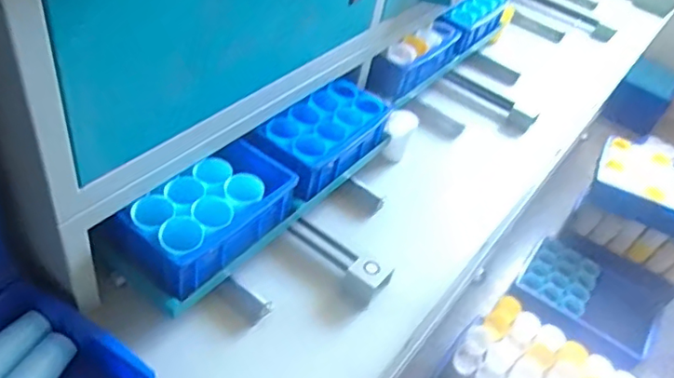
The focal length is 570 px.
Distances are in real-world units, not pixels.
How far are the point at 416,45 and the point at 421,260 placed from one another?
53.4 cm

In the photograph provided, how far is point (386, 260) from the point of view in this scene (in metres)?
1.096

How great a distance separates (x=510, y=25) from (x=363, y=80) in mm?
709

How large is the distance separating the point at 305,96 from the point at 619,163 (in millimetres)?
1156

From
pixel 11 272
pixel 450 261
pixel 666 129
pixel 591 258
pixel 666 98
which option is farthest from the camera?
pixel 666 129

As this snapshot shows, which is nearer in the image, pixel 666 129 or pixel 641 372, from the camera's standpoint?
pixel 641 372

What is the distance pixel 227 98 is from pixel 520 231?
1450 millimetres

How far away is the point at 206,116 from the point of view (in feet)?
2.867

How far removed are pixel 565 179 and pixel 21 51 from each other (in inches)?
79.17

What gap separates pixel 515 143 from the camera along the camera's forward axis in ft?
4.504

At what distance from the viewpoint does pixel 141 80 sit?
0.747m

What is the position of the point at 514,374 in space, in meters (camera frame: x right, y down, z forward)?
(0.421, 0.442, 1.371)

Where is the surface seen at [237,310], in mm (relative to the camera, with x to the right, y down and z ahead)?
(-162, 199, 932)

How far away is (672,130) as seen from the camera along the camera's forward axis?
244.3 centimetres

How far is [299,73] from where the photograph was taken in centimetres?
103.6

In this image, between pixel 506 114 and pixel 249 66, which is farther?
pixel 506 114

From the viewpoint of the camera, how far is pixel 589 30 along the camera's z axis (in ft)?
5.980

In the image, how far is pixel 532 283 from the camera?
168.1cm

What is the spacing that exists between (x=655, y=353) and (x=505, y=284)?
1.431 feet

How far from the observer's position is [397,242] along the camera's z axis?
1128mm

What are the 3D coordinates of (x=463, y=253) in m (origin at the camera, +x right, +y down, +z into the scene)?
(0.248, 0.128, 1.135)

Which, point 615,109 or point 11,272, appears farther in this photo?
point 615,109

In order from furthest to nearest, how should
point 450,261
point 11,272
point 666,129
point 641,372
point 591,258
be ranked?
point 666,129 > point 591,258 > point 641,372 > point 450,261 > point 11,272
